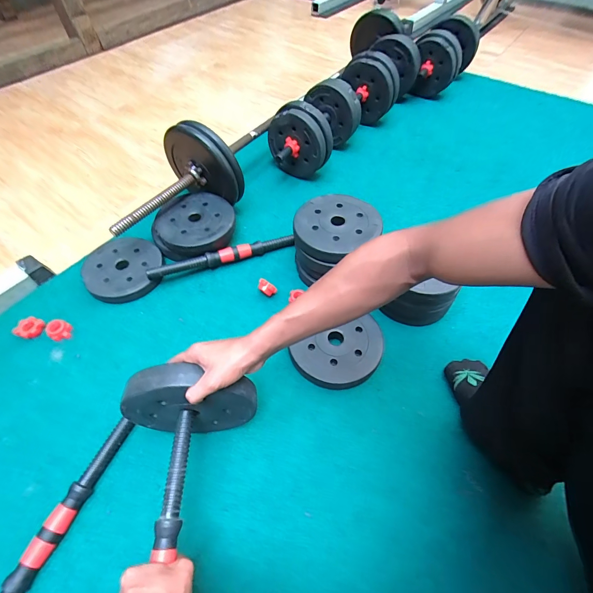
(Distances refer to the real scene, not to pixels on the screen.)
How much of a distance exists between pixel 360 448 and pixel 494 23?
8.840 feet

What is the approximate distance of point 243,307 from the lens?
28.66 inches

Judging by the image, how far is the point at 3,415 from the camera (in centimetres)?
58.2

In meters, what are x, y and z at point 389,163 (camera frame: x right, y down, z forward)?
(0.285, -0.407, 1.020)

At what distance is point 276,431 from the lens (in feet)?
1.869

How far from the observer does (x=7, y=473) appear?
20.92 inches

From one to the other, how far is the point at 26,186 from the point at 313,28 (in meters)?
1.429

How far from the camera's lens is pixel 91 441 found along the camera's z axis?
1.838 feet

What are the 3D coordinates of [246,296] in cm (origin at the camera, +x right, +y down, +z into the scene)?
(-11.4, 0.1, 74.2)

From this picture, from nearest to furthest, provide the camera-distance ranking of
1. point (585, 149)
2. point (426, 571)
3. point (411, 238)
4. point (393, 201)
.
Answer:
point (411, 238) → point (426, 571) → point (393, 201) → point (585, 149)

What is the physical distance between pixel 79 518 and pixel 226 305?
1.416 feet

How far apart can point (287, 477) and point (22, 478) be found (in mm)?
431

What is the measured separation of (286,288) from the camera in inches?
29.43

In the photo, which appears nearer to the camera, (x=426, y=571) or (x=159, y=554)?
(x=159, y=554)

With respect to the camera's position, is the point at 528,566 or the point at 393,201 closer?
the point at 528,566

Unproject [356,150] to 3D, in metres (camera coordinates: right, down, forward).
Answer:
(0.188, -0.460, 1.048)

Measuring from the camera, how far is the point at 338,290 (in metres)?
0.392

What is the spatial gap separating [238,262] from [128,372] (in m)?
0.330

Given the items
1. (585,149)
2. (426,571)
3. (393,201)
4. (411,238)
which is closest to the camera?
(411,238)

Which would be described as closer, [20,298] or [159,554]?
[159,554]

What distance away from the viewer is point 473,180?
3.377ft

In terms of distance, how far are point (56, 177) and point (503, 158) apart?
1.407 m

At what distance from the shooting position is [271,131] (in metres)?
0.906
